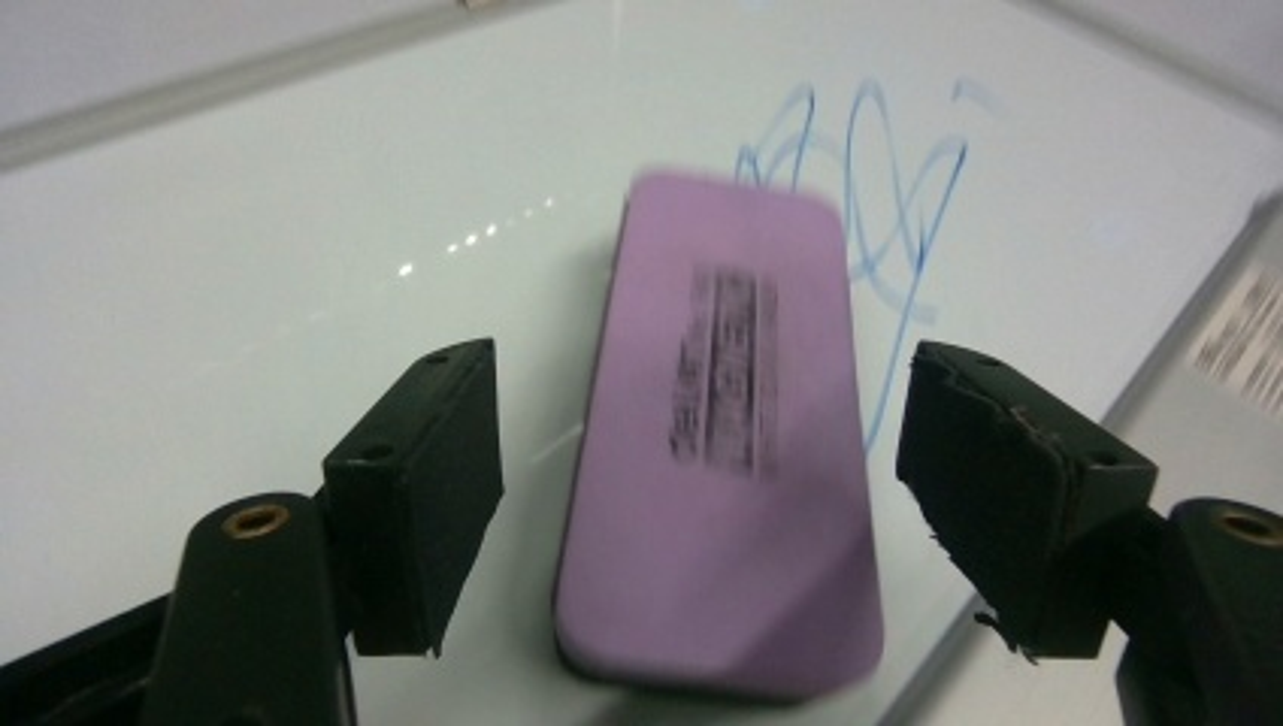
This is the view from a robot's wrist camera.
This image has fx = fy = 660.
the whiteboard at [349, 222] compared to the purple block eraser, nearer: purple block eraser
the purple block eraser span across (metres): 0.049
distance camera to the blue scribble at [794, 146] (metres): 0.218
